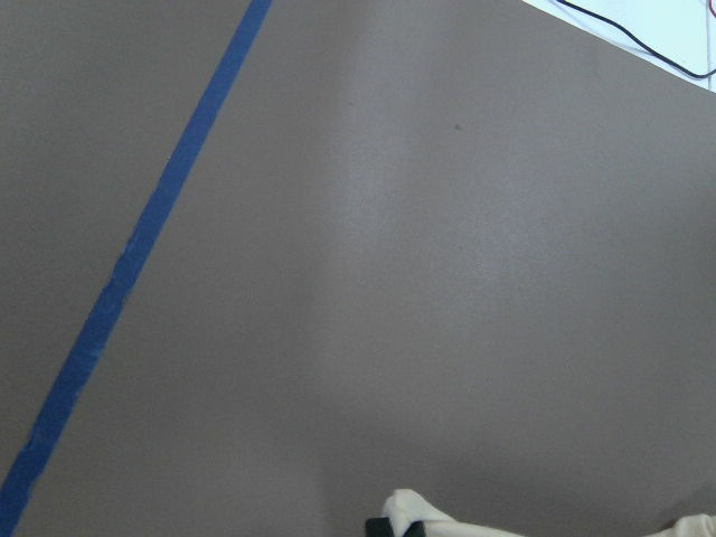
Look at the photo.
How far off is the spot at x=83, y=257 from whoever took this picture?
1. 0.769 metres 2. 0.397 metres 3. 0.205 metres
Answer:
3
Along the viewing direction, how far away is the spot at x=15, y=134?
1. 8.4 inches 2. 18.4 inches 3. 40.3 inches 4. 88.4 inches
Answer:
1
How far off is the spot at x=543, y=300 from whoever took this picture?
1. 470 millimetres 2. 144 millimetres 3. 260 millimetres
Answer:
3
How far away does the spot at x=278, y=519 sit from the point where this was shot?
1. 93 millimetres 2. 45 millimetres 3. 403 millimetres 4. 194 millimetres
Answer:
4
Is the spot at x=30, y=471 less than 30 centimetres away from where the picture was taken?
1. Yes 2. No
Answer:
1
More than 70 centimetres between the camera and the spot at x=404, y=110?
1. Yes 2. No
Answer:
2
